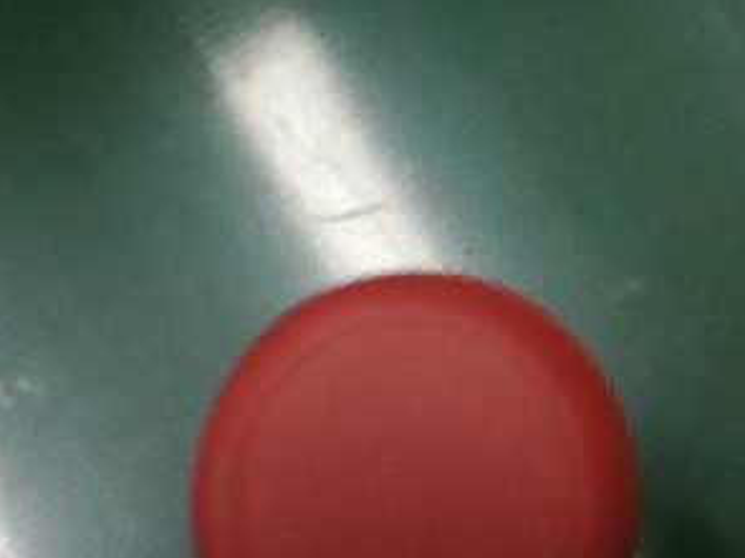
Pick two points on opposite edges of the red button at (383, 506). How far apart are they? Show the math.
Actual size ≈ 4.0 cm
Opposite edges: (193, 506), (637, 506)
Size in the image = 637 - 193 = 444 px
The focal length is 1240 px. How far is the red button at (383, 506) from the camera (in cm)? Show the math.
Depth = focal length * actual size / size in the image = 1240 * 4.0 / 444 = 11.2 cm
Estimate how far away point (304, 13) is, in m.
0.19
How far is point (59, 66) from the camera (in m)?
0.19
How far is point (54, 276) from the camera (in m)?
0.18
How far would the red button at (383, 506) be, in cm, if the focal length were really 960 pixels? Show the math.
Depth = focal length * actual size / size in the image = 960 * 4.0 / 444 = 8.6 cm
